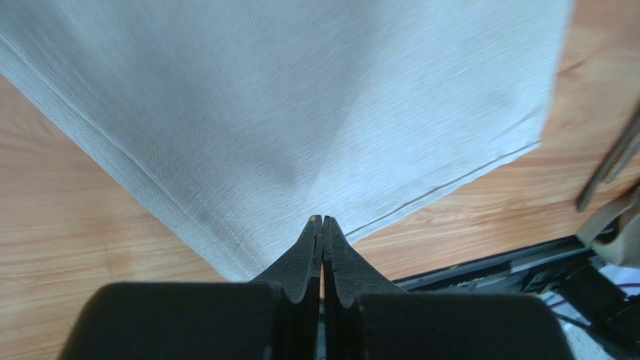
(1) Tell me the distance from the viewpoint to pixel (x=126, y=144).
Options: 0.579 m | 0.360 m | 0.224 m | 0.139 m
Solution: 0.139 m
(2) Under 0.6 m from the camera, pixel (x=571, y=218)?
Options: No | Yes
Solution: Yes
